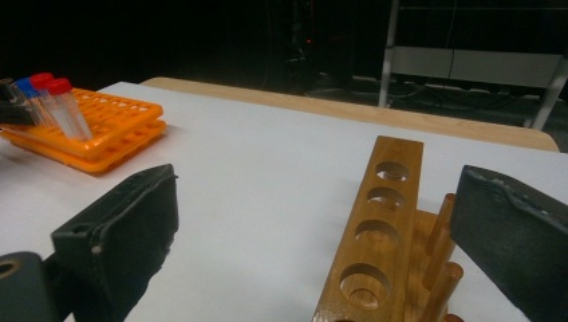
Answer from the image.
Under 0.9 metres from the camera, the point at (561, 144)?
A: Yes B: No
B
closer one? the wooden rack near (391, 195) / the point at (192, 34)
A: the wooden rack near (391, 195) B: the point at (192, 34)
A
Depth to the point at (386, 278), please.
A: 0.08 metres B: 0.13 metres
B
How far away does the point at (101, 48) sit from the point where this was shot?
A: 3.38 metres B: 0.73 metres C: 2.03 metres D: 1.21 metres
D
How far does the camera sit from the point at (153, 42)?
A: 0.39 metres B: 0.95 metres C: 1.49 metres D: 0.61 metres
C
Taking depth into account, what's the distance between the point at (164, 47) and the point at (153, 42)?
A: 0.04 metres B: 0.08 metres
B
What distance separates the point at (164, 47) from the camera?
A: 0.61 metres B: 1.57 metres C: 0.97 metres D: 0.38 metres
B
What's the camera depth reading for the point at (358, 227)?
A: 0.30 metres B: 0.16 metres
B
